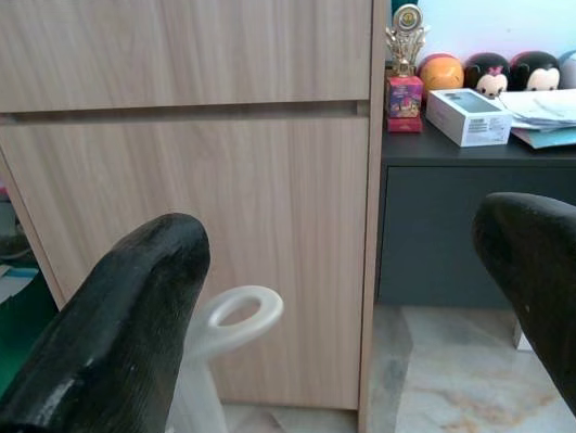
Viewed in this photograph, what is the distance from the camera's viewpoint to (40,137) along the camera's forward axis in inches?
24.49

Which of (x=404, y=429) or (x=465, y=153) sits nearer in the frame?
(x=465, y=153)

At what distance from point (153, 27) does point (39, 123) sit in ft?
0.756

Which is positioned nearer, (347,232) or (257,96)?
(257,96)

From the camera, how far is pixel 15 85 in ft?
1.915

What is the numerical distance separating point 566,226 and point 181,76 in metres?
0.538

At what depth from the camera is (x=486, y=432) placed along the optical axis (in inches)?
35.06

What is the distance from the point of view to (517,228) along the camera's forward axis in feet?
0.286

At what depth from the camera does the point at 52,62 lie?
560mm

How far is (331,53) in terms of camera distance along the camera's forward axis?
0.514 meters

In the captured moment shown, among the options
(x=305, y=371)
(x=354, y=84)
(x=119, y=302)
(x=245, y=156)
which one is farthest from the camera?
(x=305, y=371)

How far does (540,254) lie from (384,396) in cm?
98.6

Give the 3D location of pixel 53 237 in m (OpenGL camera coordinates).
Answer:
(-0.383, -0.034, -0.720)

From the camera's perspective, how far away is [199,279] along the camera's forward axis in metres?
0.097

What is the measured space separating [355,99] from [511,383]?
2.593 feet

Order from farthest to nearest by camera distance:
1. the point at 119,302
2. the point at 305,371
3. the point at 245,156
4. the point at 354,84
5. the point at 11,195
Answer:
the point at 305,371, the point at 11,195, the point at 245,156, the point at 354,84, the point at 119,302

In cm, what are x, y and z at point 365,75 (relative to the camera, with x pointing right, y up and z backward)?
(9.2, 16.8, -52.3)

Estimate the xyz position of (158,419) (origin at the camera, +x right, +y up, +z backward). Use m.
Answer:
(-0.021, -0.033, -0.073)

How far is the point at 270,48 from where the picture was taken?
1.702 ft

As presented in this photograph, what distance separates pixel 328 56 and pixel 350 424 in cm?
74.2

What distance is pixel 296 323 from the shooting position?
2.486ft

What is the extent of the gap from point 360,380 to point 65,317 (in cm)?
81.5

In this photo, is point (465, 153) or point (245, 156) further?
point (465, 153)
